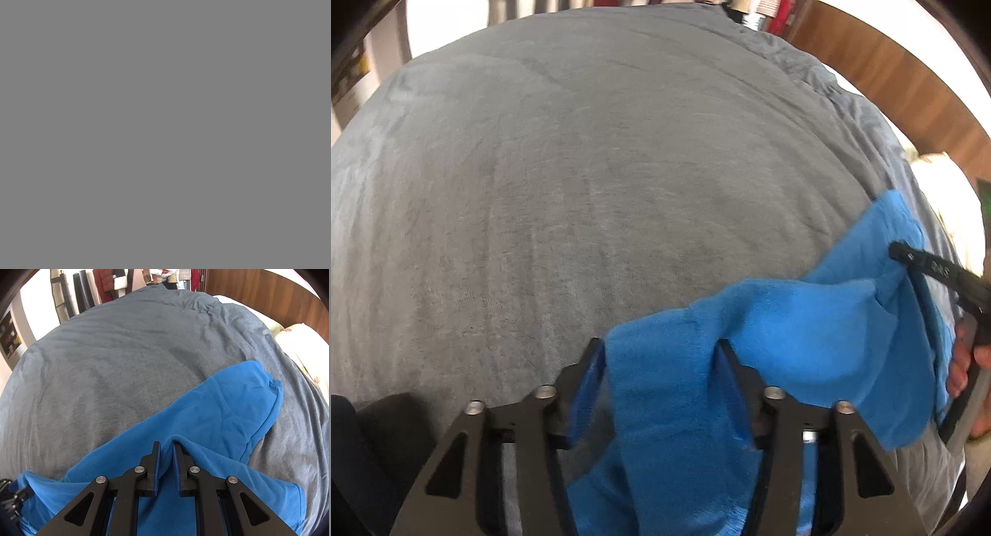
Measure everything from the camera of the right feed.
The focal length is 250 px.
Question: Give me the depth of the grey blanket @ (599, 186).
Answer: Around 6.5 inches.

Question: The point at (674, 453) is less than 3 inches from camera, true? Reply YES or NO.
Answer: NO.

Question: Is the point at (704, 106) nearer to the camera than the point at (693, 425), or the other way round?
Answer: The point at (693, 425).

Question: Checking: how far is the blue pants @ (785, 329) from my camera right now?
Answer: Around 4.9 inches.

Question: Depth-wise, which is further back, the point at (674, 406) or the point at (697, 121)?
Answer: The point at (697, 121).

Question: Length of the straight line joining the blue pants @ (785, 329) and the grey blanket @ (599, 186)?
Answer: Around 5.8 inches.

Question: How far back from the lens is the point at (668, 447)?
Answer: Around 4.2 inches.

Question: How far away does the point at (509, 96) sit from the point where this was shot?
Answer: Around 7.8 inches.

